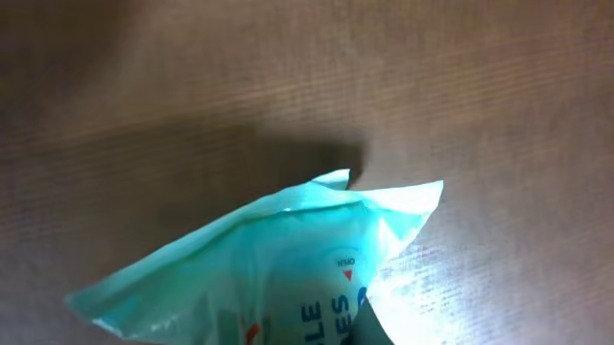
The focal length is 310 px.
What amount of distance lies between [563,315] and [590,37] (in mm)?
116

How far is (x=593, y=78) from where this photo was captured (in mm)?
128

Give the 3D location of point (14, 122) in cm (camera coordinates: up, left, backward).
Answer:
(1.5, 8.7, -9.3)

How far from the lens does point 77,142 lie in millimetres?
96

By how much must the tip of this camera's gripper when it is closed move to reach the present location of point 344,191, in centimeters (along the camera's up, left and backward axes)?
(2.8, -1.4, -1.4)

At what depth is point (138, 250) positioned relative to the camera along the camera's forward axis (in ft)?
0.328

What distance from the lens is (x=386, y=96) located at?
11.3 centimetres

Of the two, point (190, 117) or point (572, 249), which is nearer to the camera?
point (190, 117)

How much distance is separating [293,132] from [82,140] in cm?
6.6

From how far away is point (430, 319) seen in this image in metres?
0.119

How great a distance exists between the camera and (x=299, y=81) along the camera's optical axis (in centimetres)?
10.7

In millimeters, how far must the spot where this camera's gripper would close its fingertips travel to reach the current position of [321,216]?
22

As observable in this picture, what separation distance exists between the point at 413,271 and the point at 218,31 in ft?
0.360

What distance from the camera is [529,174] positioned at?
0.124m

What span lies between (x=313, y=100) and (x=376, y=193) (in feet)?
0.131

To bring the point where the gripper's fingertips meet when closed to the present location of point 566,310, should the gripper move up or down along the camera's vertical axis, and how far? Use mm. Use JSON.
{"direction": "down", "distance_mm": 23}

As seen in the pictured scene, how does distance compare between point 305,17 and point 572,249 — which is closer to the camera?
point 305,17

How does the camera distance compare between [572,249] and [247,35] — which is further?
[572,249]

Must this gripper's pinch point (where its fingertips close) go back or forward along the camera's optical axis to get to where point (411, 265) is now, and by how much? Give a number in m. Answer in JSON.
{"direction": "forward", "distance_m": 0.022}

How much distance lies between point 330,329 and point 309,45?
8.8 cm

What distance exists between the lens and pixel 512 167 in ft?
0.403

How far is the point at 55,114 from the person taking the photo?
0.094 metres

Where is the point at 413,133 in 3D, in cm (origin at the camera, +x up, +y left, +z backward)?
(1.4, -4.0, -11.5)

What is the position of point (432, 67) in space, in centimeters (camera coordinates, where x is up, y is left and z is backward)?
(3.9, -4.8, -11.5)

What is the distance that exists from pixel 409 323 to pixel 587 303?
0.082 metres
